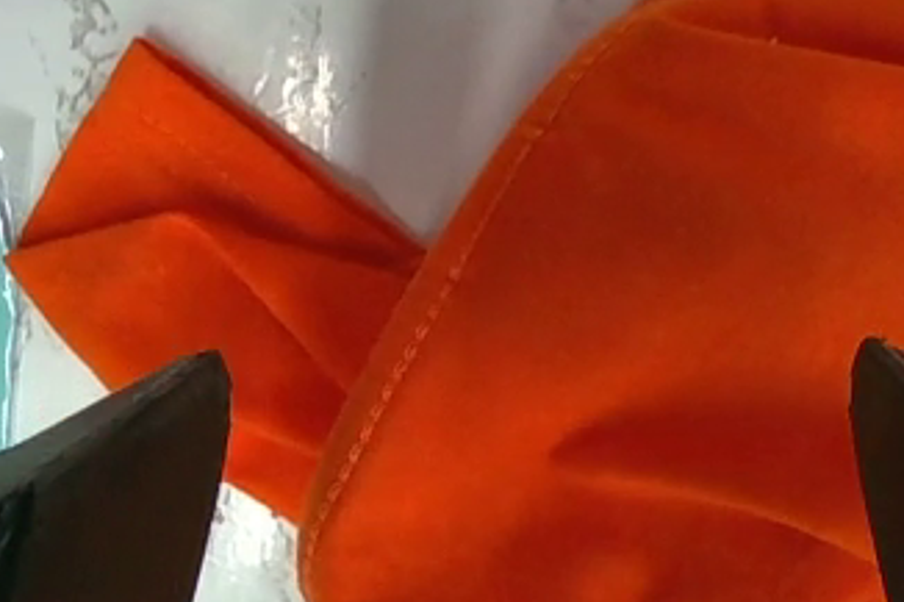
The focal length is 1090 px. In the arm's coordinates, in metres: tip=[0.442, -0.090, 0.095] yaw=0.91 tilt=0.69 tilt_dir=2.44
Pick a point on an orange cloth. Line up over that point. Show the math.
Orange cloth: pixel (553, 445)
Spot straight below the gripper: (532, 330)
Offset right in the picture: about 0.003 m
Offset up in the picture: about -0.019 m
Picture right, in the arm's axes = (cos(yaw), sin(yaw)) = (cos(0.91), sin(0.91)) = (0.614, 0.790)
Picture up, in the arm's axes = (-sin(yaw), cos(yaw)) = (-0.790, 0.614)
Move = offset right * picture right + offset up * picture up = 0.003 * (0.614, 0.790) + (-0.019) * (-0.790, 0.614) = (0.017, -0.009) m
Target = tip + move = (0.442, -0.090) + (0.017, -0.009) = (0.459, -0.099) m
Distance to move = sqrt(0.017^2 + (-0.009)^2) = 0.019 m
Lined up already (within 0.02 m)? 0.019 < 0.02, so yes
